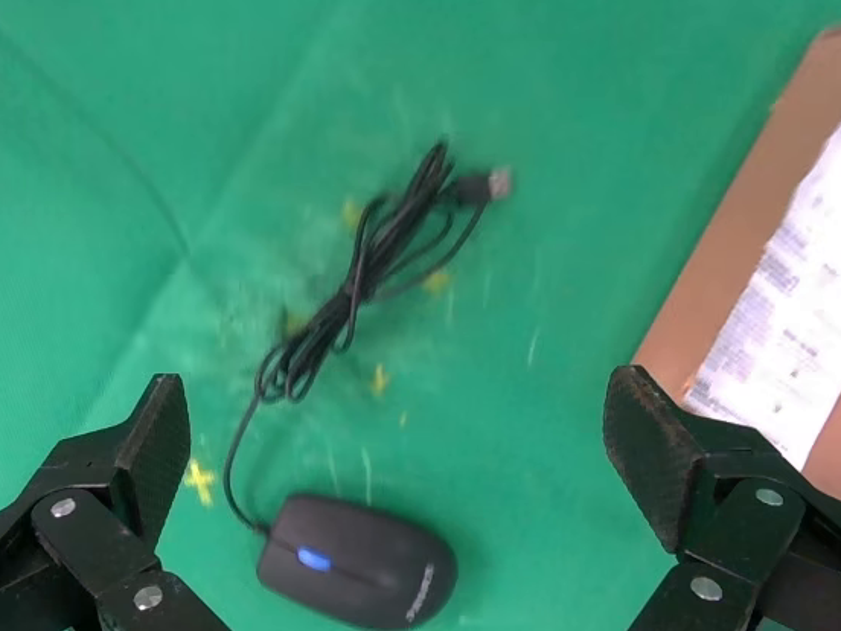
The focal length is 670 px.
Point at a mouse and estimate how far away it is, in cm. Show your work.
Position in the image: (355, 561)
Edge pixels: (337, 617), (380, 511)
Span in the image = sqrt((380 - 337)^2 + (617 - 511)^2) = 114 px
Actual span ≈ 5.8 cm
Depth = focal length * actual span / span in the image = 670 * 5.8 / 114 = 34.1 cm
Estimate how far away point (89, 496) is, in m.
0.10
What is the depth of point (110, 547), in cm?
9.1
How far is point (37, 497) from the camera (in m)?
0.10
